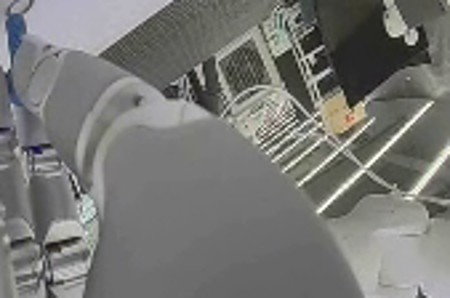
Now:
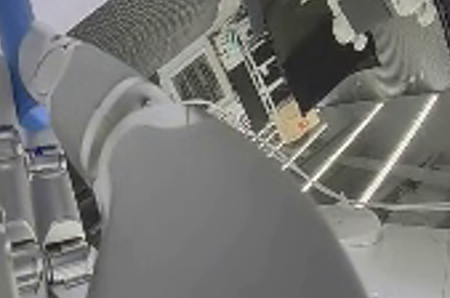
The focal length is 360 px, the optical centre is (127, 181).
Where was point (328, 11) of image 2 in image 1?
[380, 3]
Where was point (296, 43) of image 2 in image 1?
[346, 34]
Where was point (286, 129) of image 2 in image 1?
[331, 121]
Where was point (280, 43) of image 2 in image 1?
[330, 33]
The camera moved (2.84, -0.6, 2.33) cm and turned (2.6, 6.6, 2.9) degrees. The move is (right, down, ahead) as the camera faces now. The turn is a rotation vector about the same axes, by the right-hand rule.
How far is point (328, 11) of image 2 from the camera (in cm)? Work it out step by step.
Same point in image 1: (380, 3)
Lens distortion: too large to triangulate
Estimated depth ≈ 241.5 cm
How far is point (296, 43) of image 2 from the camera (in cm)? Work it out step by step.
Same point in image 1: (346, 34)
Lens distortion: too large to triangulate
Estimated depth ≈ 247.9 cm
